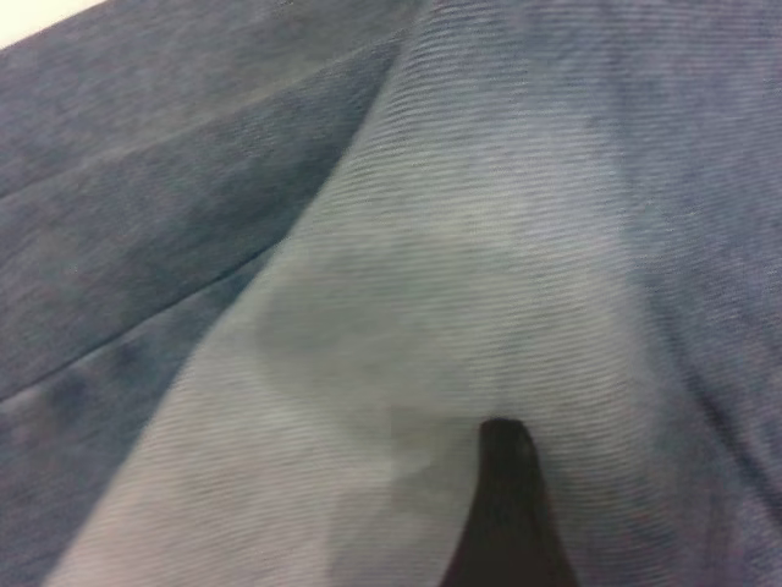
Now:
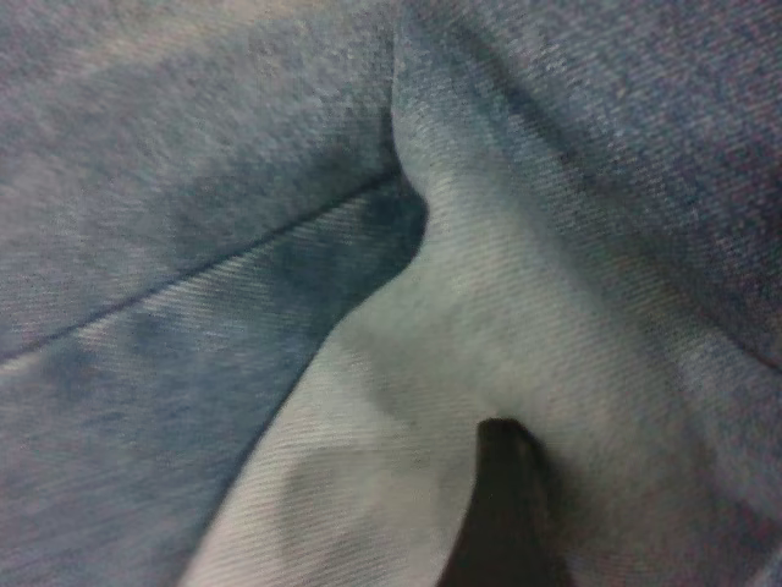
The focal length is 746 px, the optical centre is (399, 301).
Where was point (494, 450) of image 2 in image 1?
on the gripper
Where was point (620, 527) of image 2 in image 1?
out of view
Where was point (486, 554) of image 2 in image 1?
on the gripper
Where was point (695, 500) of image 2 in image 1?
out of view
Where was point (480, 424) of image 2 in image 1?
on the gripper
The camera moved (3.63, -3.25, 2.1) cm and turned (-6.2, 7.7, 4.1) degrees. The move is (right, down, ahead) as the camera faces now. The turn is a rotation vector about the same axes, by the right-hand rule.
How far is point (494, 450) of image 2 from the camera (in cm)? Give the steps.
Match in image 1: it moves with the camera, so can't triangulate
Estimated depth ≈ 11.2 cm
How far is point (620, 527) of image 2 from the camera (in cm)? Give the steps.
Match in image 1: out of view, so can't triangulate
Estimated depth ≈ 11.6 cm
